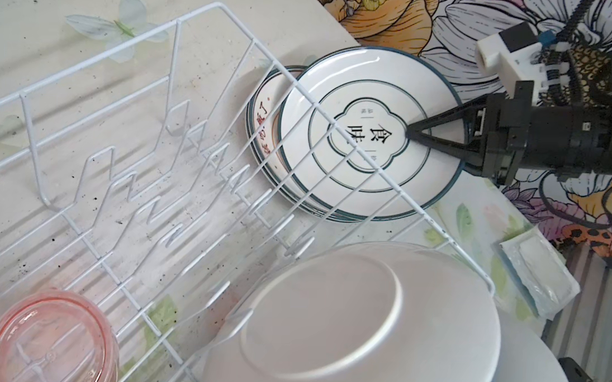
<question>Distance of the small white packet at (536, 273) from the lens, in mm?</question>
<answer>around 585 millimetres</answer>
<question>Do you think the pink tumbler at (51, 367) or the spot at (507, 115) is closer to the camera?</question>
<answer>the pink tumbler at (51, 367)</answer>
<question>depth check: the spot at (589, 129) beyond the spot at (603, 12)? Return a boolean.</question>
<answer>false</answer>
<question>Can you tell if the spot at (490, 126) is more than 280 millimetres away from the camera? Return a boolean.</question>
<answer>true</answer>
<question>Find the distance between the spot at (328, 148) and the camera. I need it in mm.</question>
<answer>around 464 millimetres</answer>
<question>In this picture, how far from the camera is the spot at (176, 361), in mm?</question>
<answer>around 290 millimetres</answer>
